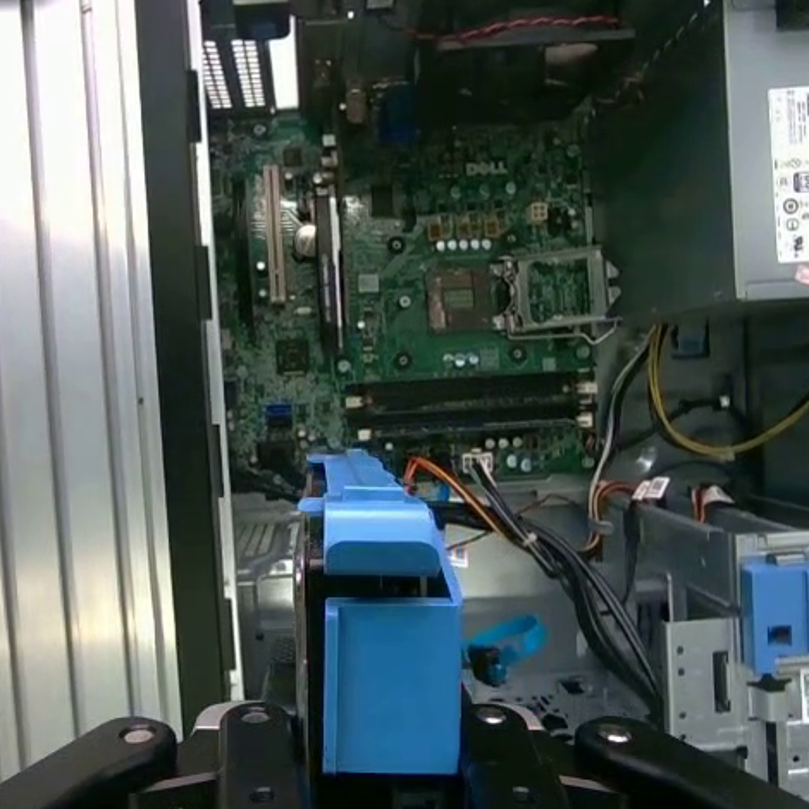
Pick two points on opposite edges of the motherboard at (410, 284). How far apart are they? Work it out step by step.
Physical size ≈ 20.2 cm
Edges: (406, 456), (414, 144)
Size in the image = √((414 - 406)² + (456 - 144)²) = 312 px
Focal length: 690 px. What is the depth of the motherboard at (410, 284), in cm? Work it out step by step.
Depth = focal length · physical size / size in the image = 690 · 20.2 / 312 = 44.7 cm
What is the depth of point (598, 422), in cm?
45.1
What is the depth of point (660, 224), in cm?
36.6
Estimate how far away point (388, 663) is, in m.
0.10
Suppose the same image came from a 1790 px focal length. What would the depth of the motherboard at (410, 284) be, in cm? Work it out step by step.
Depth = focal length · physical size / size in the image = 1790 · 20.2 / 312 = 115.9 cm
